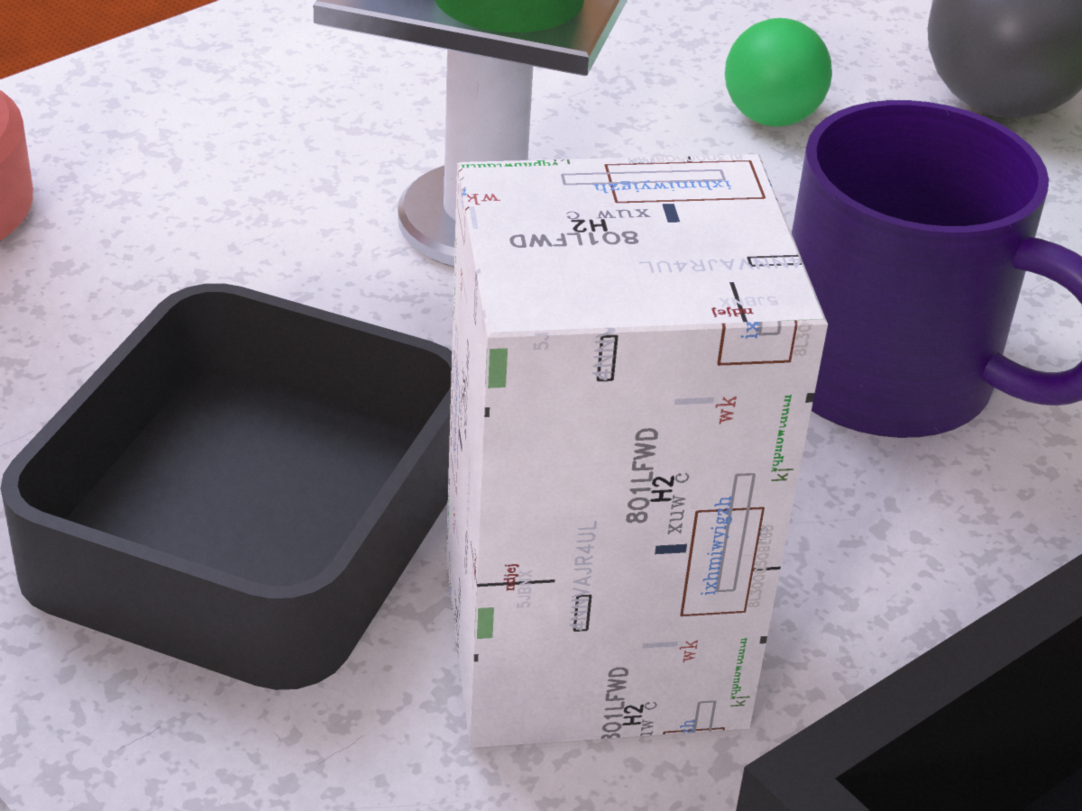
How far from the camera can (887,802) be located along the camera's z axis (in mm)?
394

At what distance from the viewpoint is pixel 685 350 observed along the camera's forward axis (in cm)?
38.8

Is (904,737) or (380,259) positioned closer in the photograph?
(904,737)

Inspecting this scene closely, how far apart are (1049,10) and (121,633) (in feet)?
1.307

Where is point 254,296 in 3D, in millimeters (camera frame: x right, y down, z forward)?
(-84, -32, 546)

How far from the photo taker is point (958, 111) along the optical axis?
1.856 ft

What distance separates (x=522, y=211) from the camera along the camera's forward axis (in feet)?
1.356

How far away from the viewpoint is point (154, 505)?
1.708 feet

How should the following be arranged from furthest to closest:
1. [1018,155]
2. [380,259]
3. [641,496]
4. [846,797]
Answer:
[380,259] > [1018,155] > [641,496] > [846,797]

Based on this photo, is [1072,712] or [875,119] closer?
[1072,712]

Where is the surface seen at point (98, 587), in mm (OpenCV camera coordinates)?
(-114, 47, 476)

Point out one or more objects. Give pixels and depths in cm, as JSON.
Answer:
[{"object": "tray", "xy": [236, 484], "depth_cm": 52.9}]

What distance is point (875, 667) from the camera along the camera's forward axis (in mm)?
493

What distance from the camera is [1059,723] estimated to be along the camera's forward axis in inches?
17.19

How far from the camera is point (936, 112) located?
56.7 cm

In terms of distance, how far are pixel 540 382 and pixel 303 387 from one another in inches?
7.29

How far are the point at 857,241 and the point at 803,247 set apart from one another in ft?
0.083

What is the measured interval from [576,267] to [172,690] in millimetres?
163
